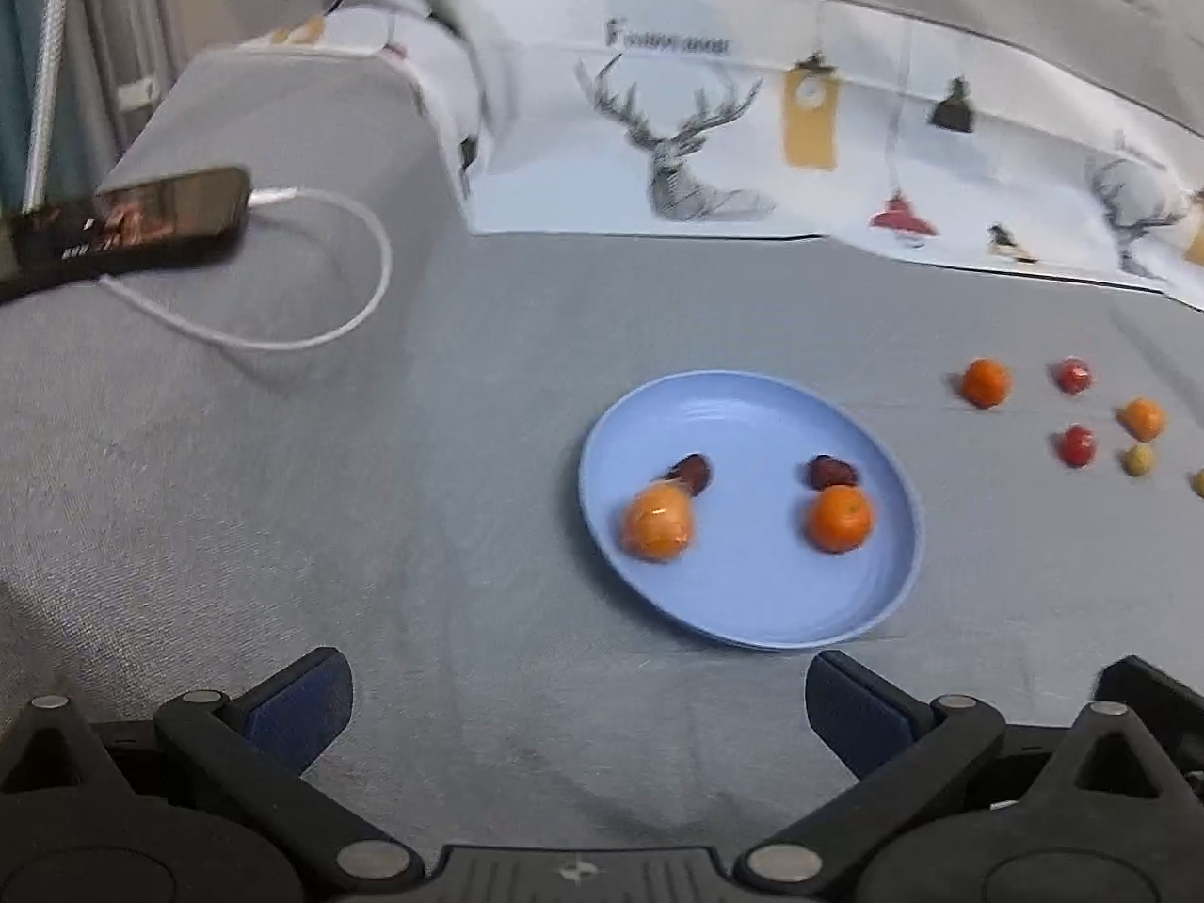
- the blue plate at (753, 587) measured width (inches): 8
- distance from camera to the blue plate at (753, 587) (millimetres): 359
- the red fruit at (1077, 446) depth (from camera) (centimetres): 44
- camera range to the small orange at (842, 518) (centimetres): 37
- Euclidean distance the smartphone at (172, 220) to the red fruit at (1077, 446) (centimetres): 60
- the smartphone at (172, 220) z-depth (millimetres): 260
